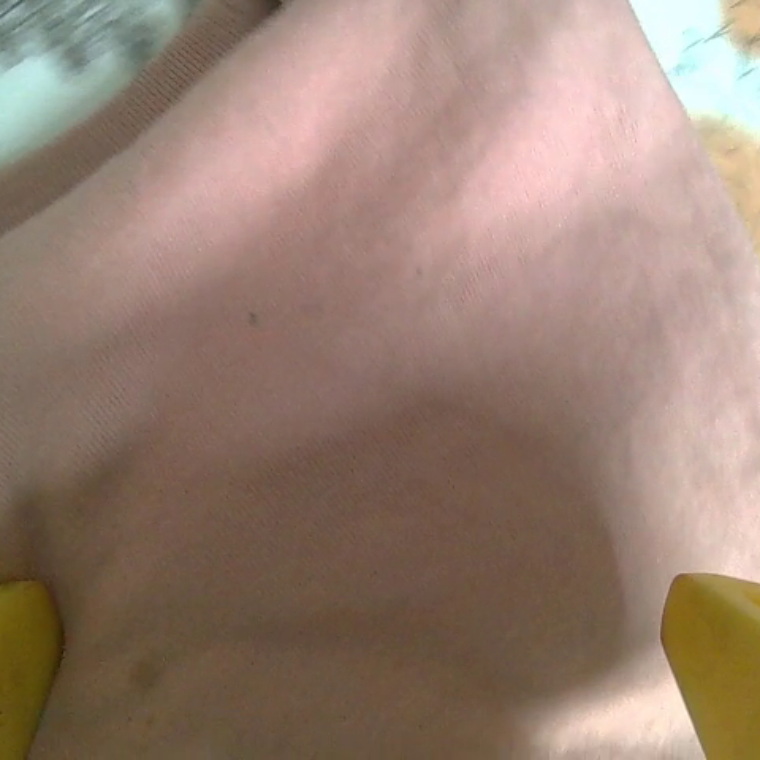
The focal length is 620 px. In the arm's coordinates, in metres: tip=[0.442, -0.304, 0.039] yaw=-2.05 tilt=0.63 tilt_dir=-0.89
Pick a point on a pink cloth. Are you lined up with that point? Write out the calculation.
Pink cloth: pixel (357, 364)
Going straight down, the gripper lands at: (338, 591)
Offset right in the image ≈ 0.004 m
Offset up in the image ≈ 0.039 m
Image right, in the arm's axes = (cos(yaw), sin(yaw)) = (cos(-2.05), sin(-2.05)) = (-0.461, -0.887)
Image up, in the arm's axes = (-sin(yaw), cos(yaw)) = (0.887, -0.461)
Move = offset right × image right + offset up × image up = 0.004 × (-0.461, -0.887) + 0.039 × (0.887, -0.461) = (0.033, -0.022) m
Goal = tip + move = (0.442, -0.304) + (0.033, -0.022) = (0.475, -0.326) m
Length of the move = √(0.033² + (-0.022)²) = 0.040 m
Lined up (within 0.02 m)? 0.040 ≥ 0.02, so no
